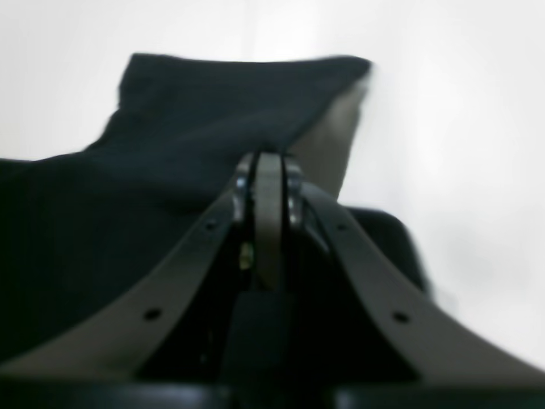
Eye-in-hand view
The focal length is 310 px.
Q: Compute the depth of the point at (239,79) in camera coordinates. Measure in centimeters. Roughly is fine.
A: about 20cm
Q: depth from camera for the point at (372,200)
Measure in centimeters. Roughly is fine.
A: about 18cm
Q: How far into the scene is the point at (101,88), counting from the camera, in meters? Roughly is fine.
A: about 0.25m
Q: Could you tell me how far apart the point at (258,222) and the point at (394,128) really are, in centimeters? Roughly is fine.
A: about 12cm
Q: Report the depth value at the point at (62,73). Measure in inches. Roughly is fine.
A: about 10in
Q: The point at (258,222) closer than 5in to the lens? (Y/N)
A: Y
